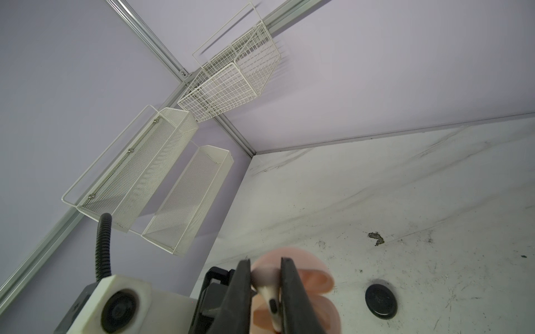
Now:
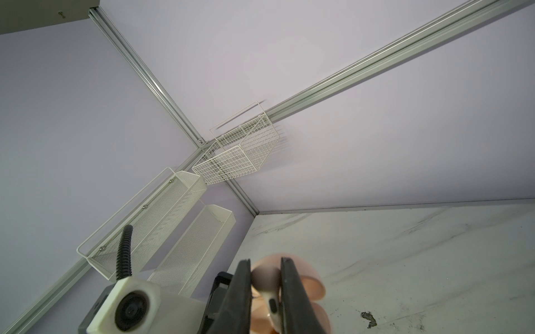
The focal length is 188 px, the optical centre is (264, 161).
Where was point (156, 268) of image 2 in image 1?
[156, 212]
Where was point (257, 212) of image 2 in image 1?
[254, 152]
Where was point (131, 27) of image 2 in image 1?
out of view
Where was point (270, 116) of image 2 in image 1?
[267, 26]
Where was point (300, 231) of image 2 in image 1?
[302, 166]
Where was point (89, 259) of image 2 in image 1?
[80, 207]
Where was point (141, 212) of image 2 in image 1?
[127, 157]
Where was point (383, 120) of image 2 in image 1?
[415, 18]
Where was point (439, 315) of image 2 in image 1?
[449, 229]
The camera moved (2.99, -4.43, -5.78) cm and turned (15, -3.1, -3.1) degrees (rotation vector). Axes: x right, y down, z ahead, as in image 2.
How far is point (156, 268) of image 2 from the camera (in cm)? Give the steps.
Match in image 1: (156, 212)
Lens distortion: small, but non-square pixels can throw off triangulation
Depth ≈ 61.6 cm
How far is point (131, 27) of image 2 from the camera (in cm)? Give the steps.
Match in image 1: out of view, so can't triangulate
Depth ≈ 61.8 cm
